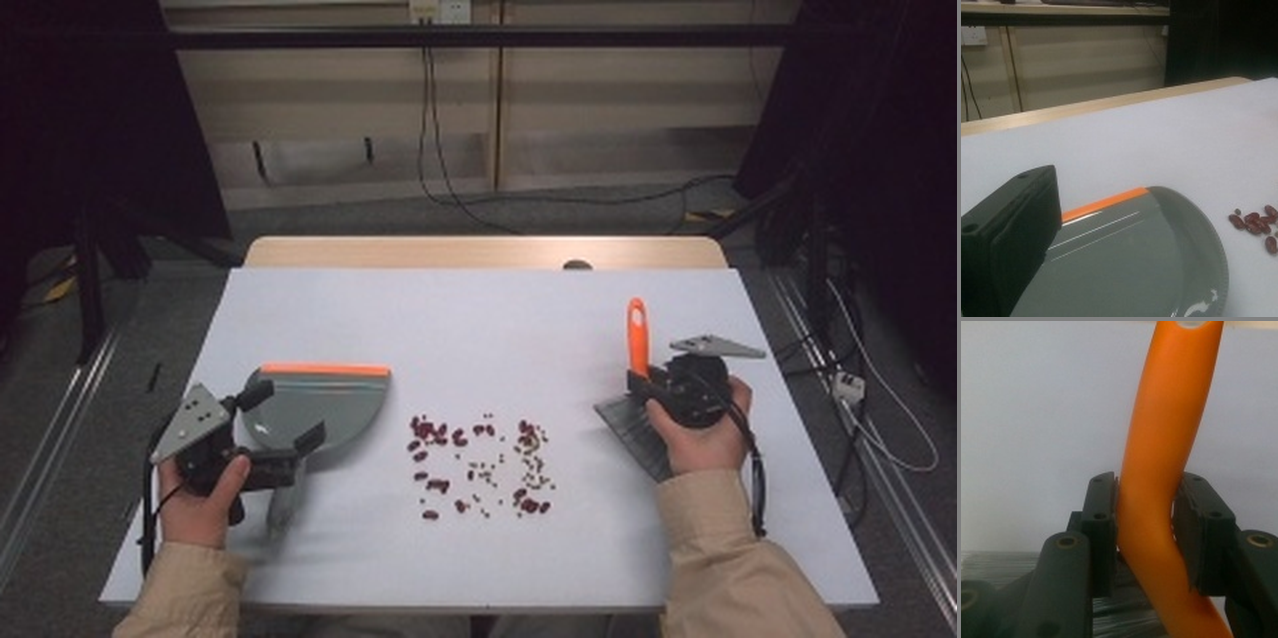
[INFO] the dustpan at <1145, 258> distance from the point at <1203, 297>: 0.05 meters
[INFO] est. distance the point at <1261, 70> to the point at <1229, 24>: 0.33 meters
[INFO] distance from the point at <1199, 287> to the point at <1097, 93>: 1.58 meters
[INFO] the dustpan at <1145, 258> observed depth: 0.20 meters
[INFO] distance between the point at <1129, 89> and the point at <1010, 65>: 0.68 meters
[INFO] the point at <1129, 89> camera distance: 1.78 meters
